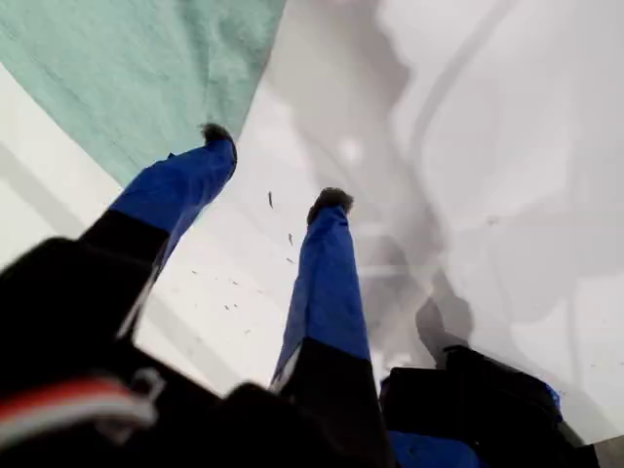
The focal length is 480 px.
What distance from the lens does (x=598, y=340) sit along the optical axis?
0.276m

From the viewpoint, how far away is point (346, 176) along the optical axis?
11.19 inches

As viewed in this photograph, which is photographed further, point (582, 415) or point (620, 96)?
point (582, 415)

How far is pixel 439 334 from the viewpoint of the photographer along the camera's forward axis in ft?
1.039

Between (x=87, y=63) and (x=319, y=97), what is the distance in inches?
5.82

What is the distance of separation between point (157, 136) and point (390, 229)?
0.521ft

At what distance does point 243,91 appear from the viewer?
27.7 cm

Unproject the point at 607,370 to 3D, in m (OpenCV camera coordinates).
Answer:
(0.176, 0.080, 0.283)

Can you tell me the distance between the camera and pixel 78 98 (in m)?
0.310

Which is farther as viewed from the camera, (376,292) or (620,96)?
(376,292)

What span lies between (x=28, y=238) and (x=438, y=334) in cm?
31.8

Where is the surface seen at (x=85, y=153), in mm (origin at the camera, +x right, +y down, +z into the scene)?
(-152, -55, 328)

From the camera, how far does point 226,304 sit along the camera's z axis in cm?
35.6

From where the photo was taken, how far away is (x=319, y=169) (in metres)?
0.287

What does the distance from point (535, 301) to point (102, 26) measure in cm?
29.9

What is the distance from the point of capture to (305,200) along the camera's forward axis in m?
0.299

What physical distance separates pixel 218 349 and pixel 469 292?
0.198 meters

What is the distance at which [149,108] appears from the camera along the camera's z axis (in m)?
0.299

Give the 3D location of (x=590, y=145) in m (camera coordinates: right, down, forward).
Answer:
(0.133, -0.042, 0.228)

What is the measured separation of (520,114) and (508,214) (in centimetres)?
5.5

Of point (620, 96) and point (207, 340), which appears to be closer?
point (620, 96)
